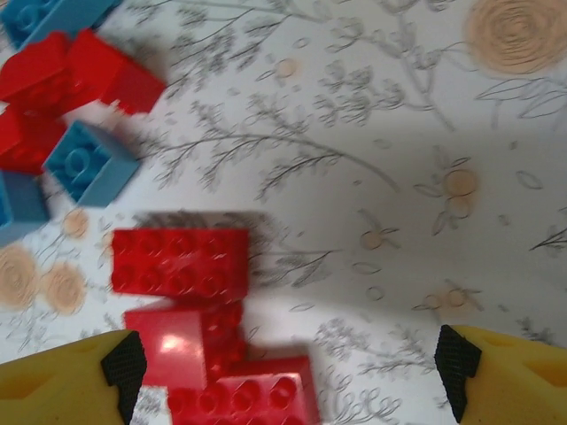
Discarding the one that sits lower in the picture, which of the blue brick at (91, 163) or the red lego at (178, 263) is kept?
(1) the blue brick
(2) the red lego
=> 1
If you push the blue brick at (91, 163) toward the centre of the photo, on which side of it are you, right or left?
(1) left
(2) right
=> 1
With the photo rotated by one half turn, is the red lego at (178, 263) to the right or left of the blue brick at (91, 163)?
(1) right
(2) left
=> 2
